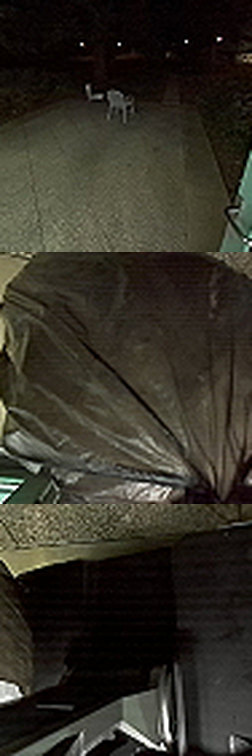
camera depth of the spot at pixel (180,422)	0.130m
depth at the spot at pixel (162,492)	0.142m
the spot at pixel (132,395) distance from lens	0.142m
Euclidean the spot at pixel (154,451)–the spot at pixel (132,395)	0.034m
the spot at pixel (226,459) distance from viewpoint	0.125m
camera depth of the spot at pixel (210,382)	0.132m
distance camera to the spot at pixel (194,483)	0.126m
